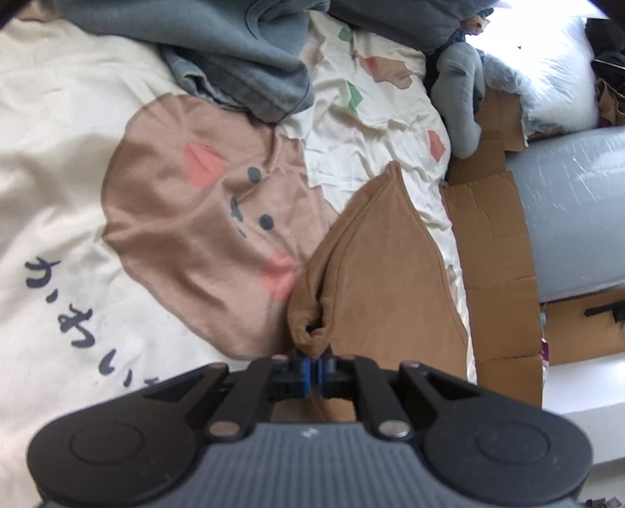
Query: Camera-to-point (125, 183) range?
Result: 114 mm
Query: How far is point (186, 124) to point (170, 133)?
Result: 27 mm
Query: From point (238, 235), how far is point (299, 26)?
Result: 254 mm
